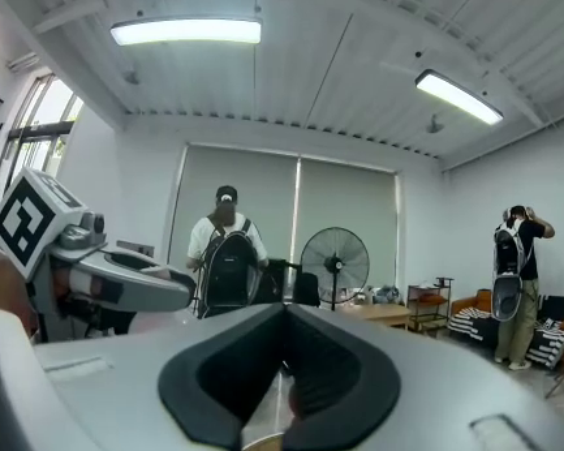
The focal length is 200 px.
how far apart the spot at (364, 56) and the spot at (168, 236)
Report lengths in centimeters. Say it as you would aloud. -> Three hundred nine centimetres.
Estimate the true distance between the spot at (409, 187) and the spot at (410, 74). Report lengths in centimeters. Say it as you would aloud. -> One hundred eighty-eight centimetres.
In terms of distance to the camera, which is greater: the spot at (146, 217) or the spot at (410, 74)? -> The spot at (146, 217).
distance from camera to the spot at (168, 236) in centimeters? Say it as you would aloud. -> Two hundred fifty-two centimetres.
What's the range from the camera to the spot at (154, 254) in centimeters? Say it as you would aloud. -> Two hundred thirty-six centimetres.
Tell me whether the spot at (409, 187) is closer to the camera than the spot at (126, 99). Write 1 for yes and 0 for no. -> 0
